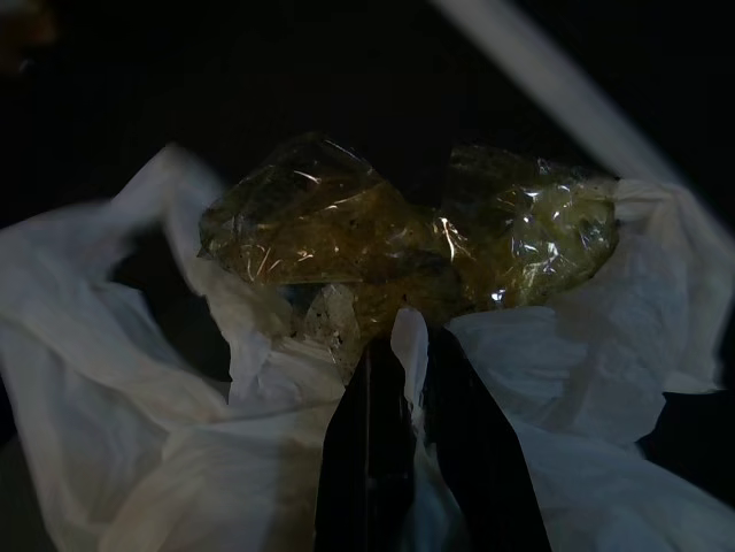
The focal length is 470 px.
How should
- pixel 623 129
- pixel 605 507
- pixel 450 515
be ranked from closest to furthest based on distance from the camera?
pixel 450 515
pixel 605 507
pixel 623 129

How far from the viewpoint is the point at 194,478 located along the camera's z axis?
10.9 centimetres

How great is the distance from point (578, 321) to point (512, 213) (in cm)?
3.3

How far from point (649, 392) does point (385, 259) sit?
8.0 cm

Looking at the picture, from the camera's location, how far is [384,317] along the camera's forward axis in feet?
0.357

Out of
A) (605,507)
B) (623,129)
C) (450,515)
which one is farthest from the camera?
(623,129)

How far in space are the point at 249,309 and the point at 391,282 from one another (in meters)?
0.040

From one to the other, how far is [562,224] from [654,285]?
0.031m

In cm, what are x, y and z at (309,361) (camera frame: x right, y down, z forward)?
(-1.5, 2.3, 11.7)

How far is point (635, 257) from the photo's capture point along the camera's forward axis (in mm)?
129

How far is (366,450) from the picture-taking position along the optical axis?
74mm

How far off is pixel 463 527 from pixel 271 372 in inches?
2.50

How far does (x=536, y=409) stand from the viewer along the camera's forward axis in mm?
116

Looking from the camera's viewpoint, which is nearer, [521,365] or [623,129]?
[521,365]

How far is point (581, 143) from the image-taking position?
0.609 metres

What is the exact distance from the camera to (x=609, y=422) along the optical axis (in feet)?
0.390

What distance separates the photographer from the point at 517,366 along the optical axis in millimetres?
112

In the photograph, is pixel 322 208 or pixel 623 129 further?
pixel 623 129

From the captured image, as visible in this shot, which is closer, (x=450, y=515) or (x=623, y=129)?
(x=450, y=515)

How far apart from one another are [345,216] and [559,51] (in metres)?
0.619

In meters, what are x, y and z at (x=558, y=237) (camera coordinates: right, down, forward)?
(0.051, -0.009, 0.124)

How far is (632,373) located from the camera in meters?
0.121

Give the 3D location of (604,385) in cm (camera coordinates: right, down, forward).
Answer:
(6.0, 2.9, 11.8)
